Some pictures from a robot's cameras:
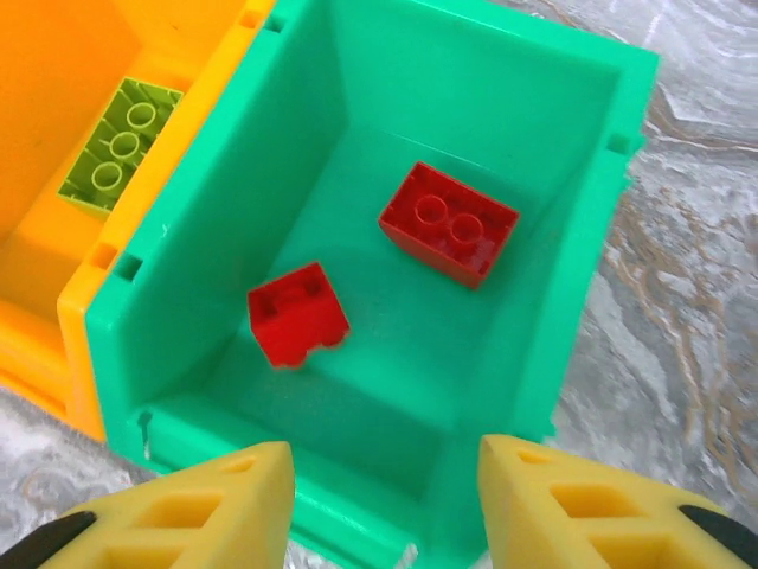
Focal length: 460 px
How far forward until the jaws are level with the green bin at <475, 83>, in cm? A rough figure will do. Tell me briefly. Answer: 11 centimetres.
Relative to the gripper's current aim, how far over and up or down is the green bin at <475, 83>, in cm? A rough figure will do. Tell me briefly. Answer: Move 3 centimetres right and 7 centimetres up to align with the green bin at <475, 83>.
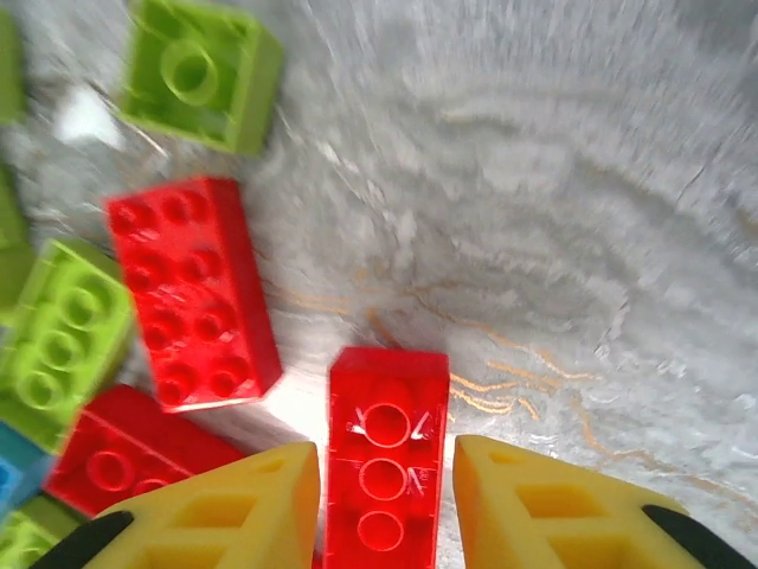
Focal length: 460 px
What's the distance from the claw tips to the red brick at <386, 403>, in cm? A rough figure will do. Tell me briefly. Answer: The red brick at <386, 403> is 2 centimetres away.
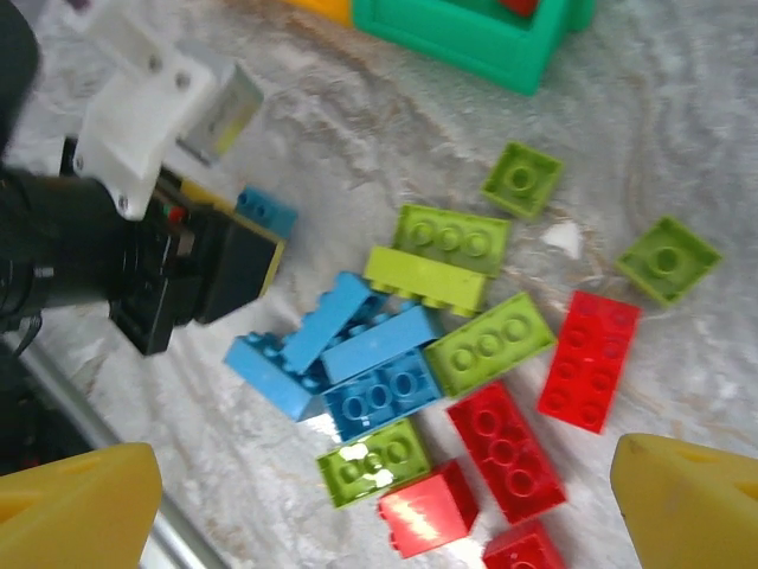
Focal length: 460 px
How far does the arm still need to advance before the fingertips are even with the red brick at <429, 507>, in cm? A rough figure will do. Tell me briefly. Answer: 9 centimetres more.
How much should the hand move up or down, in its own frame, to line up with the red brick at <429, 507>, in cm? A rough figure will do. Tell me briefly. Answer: Go 13 centimetres down.
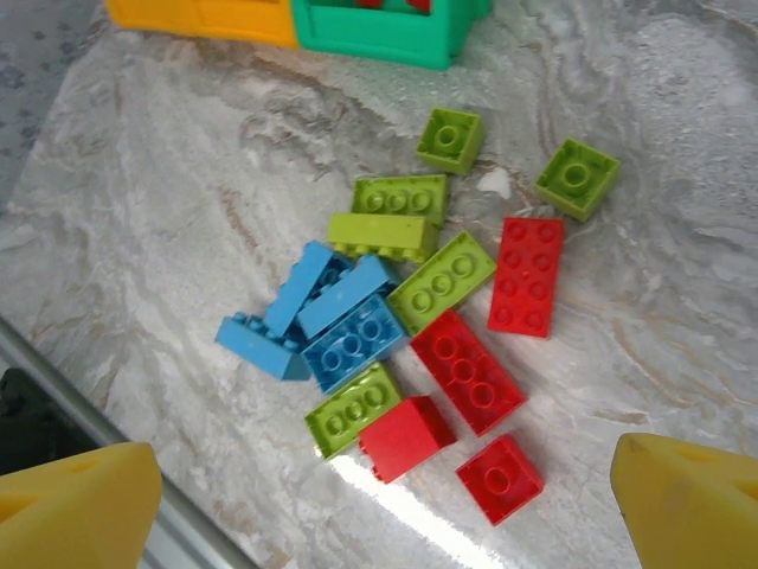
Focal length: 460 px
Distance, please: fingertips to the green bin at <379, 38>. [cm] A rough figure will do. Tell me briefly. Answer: Looks like 28 centimetres.
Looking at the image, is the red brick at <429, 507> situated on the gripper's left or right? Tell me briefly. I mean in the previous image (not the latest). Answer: Right.
